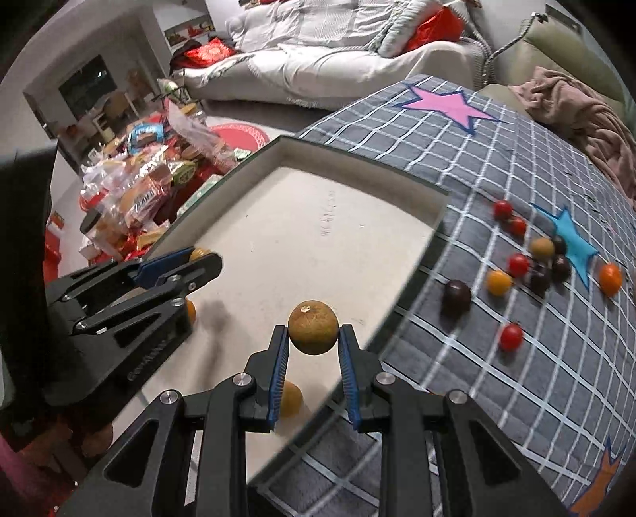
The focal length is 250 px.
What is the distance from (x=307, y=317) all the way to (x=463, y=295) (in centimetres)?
11.9

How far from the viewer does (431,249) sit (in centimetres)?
19.7

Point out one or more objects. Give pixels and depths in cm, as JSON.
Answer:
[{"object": "brownish-yellow round fruit", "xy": [313, 324], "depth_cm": 11.1}, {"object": "grey checked cloth", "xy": [497, 167], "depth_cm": 23.6}]

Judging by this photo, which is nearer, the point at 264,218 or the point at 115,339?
the point at 115,339

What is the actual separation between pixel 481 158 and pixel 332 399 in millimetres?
338

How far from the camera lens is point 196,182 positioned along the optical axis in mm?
550

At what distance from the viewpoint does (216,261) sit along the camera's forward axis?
0.165 meters

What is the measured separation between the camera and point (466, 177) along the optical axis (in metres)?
0.232

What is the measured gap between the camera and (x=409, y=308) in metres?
0.175

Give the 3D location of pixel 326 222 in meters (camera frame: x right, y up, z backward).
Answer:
(0.013, 0.046, -0.225)

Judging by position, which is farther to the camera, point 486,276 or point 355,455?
point 486,276

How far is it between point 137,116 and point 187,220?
5.030 m

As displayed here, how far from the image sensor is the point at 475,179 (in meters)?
0.229

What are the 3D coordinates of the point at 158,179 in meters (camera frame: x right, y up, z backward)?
(-0.383, 0.230, -0.493)

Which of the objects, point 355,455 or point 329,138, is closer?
point 355,455

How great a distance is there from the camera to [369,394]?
0.074 meters

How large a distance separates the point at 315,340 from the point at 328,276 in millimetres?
92

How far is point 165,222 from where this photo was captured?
1.583ft
